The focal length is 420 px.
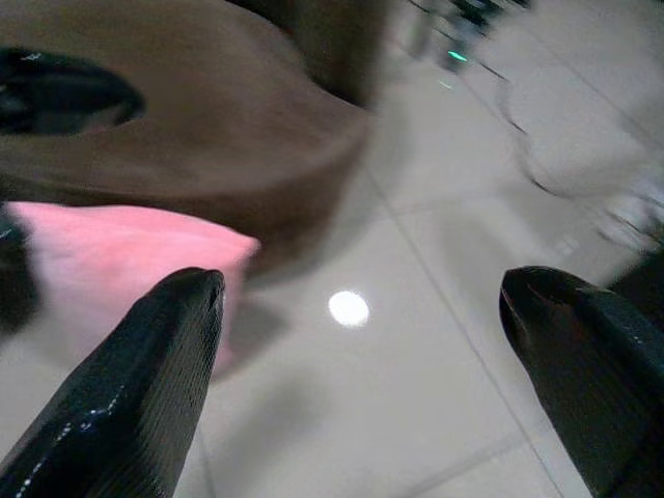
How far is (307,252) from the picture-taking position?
96.3cm

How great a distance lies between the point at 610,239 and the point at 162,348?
1317 mm

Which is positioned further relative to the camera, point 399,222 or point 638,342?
point 399,222

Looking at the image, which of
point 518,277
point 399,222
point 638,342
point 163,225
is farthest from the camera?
point 399,222

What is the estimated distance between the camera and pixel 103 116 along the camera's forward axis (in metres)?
0.27

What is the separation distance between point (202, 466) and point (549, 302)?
2.393 ft

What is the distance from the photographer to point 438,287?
3.145 feet

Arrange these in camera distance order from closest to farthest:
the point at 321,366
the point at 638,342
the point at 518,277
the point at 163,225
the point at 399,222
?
the point at 638,342
the point at 518,277
the point at 163,225
the point at 321,366
the point at 399,222

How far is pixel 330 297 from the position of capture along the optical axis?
0.90 metres

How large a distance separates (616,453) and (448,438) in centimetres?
79.7

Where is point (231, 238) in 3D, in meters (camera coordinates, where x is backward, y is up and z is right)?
(-0.532, 0.009, -0.125)

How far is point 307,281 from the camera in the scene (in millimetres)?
917

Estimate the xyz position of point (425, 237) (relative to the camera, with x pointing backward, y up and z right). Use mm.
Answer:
(-1042, 20, 234)

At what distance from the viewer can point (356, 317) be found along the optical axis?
0.89 metres

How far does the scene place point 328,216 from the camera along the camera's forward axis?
32.20 inches

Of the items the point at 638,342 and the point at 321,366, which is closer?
the point at 638,342

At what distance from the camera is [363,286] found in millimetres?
932

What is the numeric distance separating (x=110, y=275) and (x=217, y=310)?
444 millimetres

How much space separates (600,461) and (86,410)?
8.0 centimetres

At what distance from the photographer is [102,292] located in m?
0.48

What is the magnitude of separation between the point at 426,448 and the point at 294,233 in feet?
1.50

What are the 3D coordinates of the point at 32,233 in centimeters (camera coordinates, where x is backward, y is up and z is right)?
(-46.9, 1.3, -33.1)

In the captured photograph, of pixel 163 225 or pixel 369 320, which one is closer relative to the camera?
pixel 163 225
